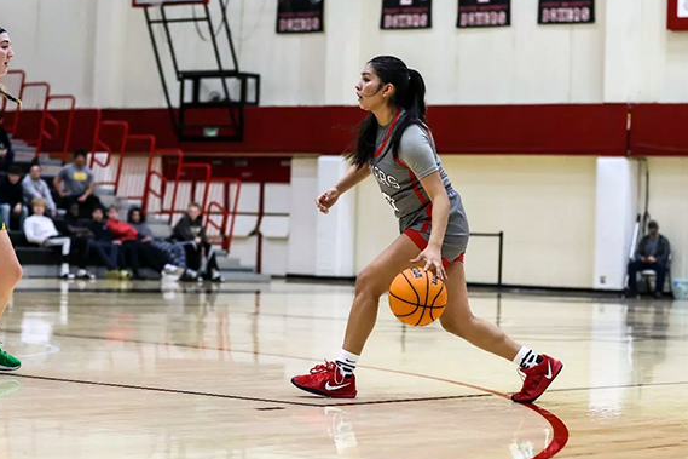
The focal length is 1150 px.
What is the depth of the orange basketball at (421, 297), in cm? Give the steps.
Edge pixels: (388, 297), (447, 297)
True size ≈ 26.7 cm
Size in the image = 447 - 388 = 59 px
Distance from the camera = focal length * true size / size in the image = 1150 * 26.7 / 59 = 520.4 cm
